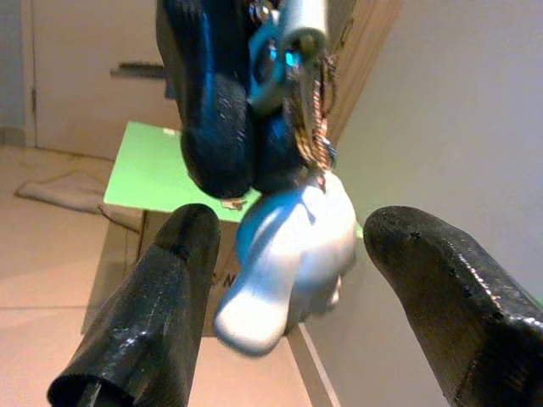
[request] Compute the depth of point (310, 248) in camera coordinates. Measure in centimeters.
[reply] Approx. 8.7 cm
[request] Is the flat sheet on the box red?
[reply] No, the flat sheet on the box is light green.
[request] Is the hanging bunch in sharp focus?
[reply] No, the hanging bunch looks blurry.
[request] Compute the norm of the vector from the white charm at (288, 255) to point (287, 203). Measure in centimeters.
[reply] Approx. 1.4 cm
[request] How far is point (433, 237) from me, looking through this camera (centimeters)?
[reply] Approx. 7.5 cm
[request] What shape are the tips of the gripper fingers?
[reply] The tips of the gripper fingers are rounded.
